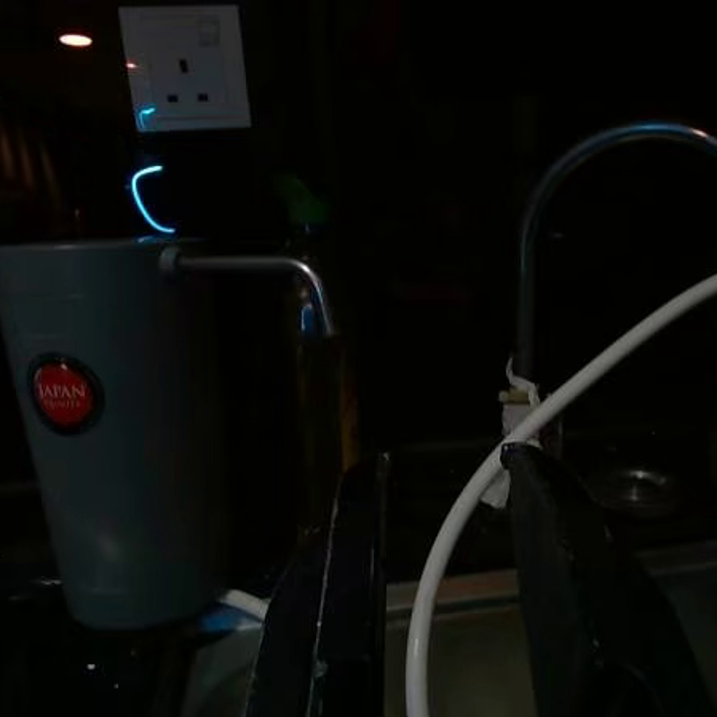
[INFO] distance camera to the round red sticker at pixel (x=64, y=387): 36 centimetres.
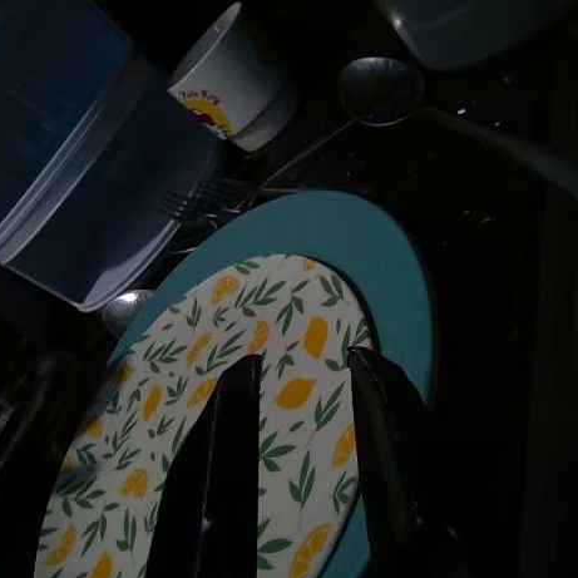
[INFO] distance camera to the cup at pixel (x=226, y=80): 37 centimetres.
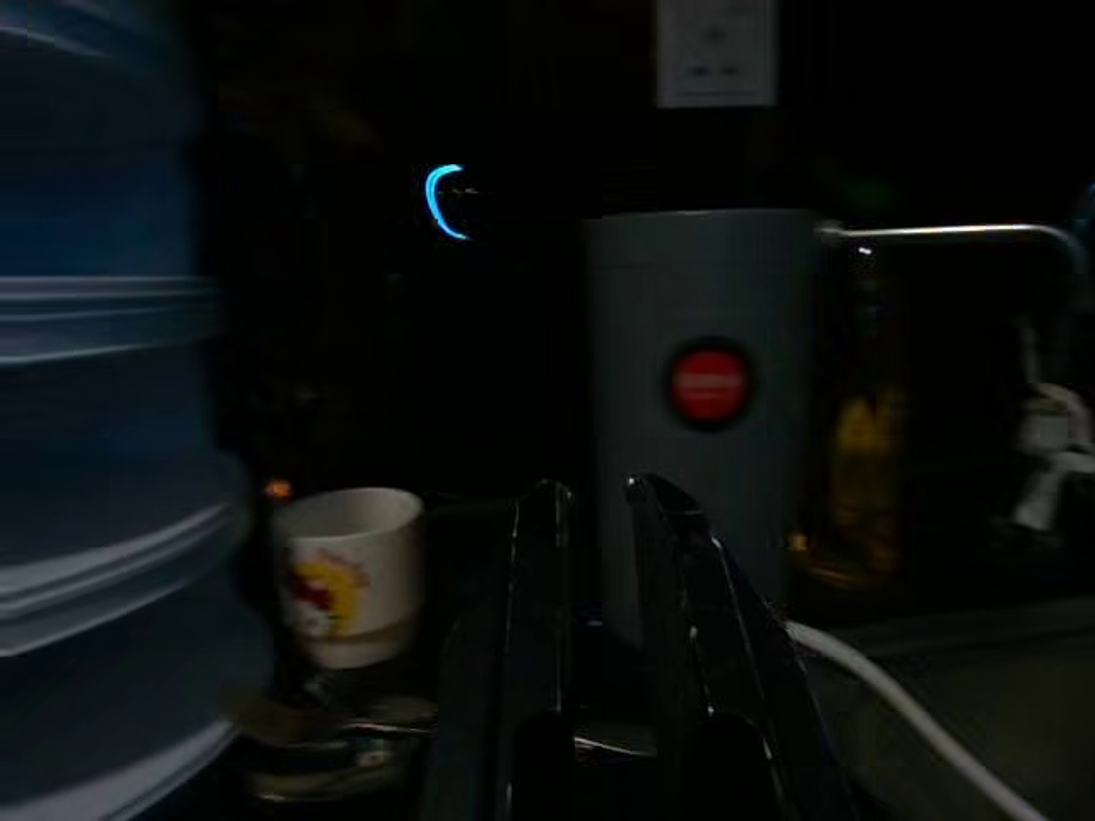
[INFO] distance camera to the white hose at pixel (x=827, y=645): 42 centimetres.
